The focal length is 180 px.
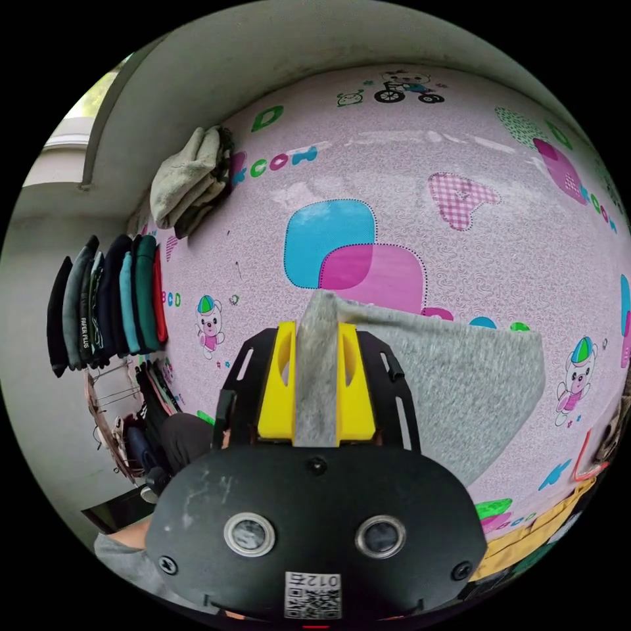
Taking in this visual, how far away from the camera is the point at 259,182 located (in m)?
0.296

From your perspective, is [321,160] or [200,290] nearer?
[321,160]

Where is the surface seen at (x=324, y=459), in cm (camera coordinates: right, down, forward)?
(0.2, 4.1, 4.6)

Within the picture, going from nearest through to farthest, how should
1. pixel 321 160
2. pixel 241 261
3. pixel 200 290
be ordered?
pixel 321 160
pixel 241 261
pixel 200 290

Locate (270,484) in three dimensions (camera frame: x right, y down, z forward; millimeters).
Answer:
(-13, 45, 38)

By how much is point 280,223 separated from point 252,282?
115 mm

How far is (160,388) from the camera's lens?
551 millimetres

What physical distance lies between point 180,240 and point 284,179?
40.1 cm

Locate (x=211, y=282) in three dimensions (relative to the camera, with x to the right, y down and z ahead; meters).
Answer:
(-0.242, -0.086, 0.374)

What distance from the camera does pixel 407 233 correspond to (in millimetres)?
204

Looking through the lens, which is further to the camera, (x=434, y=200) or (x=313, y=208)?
(x=313, y=208)

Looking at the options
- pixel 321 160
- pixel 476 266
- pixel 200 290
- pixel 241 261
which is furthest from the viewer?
pixel 200 290

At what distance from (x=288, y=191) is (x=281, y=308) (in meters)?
0.205

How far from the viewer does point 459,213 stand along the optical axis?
0.170m

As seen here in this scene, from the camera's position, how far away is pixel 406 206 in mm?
199

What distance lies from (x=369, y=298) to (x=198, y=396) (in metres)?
0.545

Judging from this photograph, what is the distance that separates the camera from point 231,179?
33.0 cm

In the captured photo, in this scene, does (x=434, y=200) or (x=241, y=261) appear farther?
(x=241, y=261)

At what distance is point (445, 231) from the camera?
183 mm

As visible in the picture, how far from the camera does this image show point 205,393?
0.434 metres

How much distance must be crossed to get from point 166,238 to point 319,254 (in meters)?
0.628

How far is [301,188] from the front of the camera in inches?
10.23

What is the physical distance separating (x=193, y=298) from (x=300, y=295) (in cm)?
32.8
